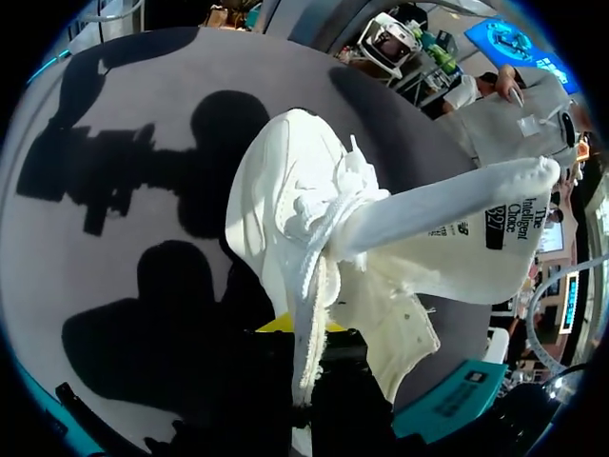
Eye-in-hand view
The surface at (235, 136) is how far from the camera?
0.182 m

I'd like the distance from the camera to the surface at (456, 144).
0.448 m

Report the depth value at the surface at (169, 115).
0.154 m

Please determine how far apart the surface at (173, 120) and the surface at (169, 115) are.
0.010 m

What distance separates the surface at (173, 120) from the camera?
0.156 m

